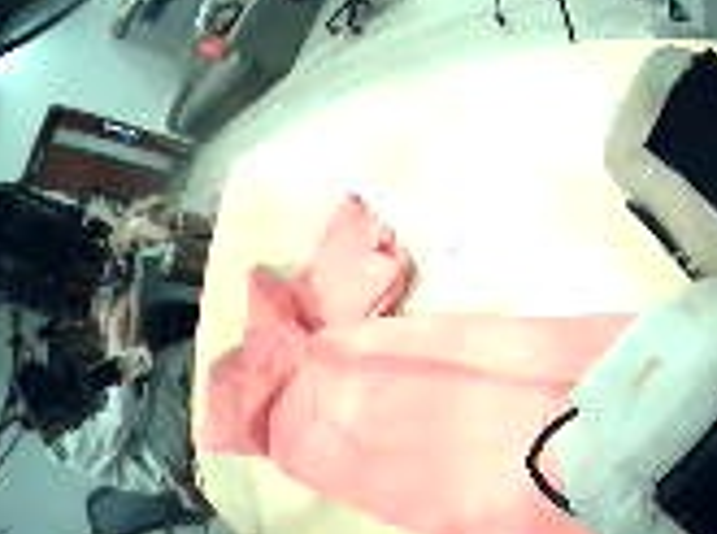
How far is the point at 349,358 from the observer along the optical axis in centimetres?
31.4

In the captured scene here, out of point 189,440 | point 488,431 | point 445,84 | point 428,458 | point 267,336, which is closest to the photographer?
point 488,431

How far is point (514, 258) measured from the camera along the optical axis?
25.3 centimetres

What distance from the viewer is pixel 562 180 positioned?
23.8cm

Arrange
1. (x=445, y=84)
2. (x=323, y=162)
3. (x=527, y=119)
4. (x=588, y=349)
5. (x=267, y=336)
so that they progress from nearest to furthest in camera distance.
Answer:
(x=588, y=349)
(x=527, y=119)
(x=445, y=84)
(x=267, y=336)
(x=323, y=162)

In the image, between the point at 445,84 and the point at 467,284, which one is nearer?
the point at 467,284

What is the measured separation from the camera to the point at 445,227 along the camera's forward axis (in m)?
0.31

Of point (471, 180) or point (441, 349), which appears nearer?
point (441, 349)

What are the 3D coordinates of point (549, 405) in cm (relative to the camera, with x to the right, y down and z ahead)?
(13.3, 9.6, 18.9)

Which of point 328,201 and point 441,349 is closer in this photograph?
point 441,349

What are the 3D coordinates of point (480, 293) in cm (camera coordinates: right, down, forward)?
(10.3, 2.0, 26.8)

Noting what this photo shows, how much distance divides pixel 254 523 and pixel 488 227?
59.8cm

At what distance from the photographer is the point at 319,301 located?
1.266 ft

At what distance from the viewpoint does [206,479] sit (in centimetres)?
63.2

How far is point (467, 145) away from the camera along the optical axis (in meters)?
0.32

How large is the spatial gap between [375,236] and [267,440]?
28.7 cm

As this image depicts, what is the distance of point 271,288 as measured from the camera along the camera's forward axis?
1.391 ft

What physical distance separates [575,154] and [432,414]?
0.843ft

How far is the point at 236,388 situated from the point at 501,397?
0.32m

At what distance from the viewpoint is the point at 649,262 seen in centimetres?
17.4

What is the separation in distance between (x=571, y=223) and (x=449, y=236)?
113 millimetres

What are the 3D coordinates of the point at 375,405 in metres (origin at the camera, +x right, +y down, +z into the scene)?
(0.012, 0.130, 0.293)

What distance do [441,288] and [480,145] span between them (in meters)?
0.15
